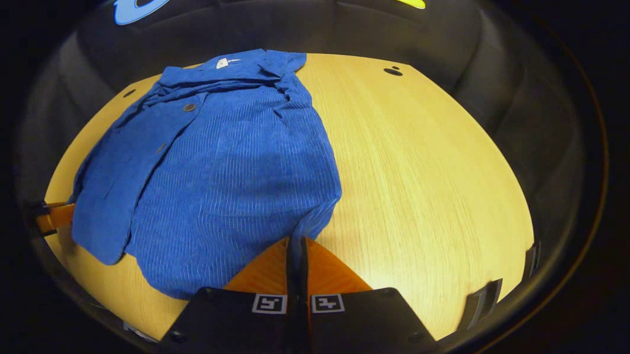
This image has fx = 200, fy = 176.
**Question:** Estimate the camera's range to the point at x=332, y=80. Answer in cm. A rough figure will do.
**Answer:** 33cm

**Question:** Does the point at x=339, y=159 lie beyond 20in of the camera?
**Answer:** no

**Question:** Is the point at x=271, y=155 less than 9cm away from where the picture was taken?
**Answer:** no

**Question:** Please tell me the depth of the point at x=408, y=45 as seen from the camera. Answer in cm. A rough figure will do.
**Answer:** 42cm

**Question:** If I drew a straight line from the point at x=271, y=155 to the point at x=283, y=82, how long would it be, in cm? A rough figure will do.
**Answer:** 19cm

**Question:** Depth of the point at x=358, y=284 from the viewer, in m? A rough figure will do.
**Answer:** 0.09m

